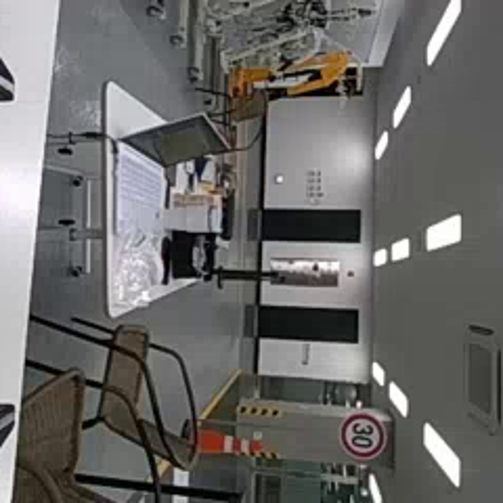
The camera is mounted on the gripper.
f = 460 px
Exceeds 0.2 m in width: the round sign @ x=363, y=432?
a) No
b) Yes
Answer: b) Yes
